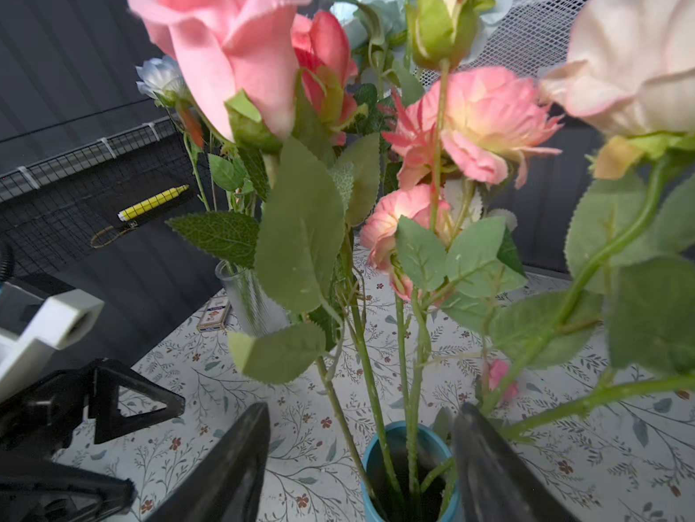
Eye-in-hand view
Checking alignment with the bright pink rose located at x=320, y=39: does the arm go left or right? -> Left
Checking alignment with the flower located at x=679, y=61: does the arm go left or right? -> Right
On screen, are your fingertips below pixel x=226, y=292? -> Yes
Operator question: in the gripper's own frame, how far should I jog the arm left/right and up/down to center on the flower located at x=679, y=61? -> 9.7 cm to the right; 9.4 cm up
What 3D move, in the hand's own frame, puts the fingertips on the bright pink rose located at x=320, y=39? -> 2.0 cm to the left; 11.0 cm up; 12.8 cm forward
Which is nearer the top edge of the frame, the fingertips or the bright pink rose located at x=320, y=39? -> The bright pink rose located at x=320, y=39
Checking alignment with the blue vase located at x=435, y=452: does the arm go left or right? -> Right
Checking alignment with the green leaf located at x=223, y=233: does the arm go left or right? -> Left
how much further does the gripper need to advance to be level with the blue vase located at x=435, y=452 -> Approximately 7.9 cm
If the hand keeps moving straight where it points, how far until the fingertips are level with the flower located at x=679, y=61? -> Approximately 4.1 cm
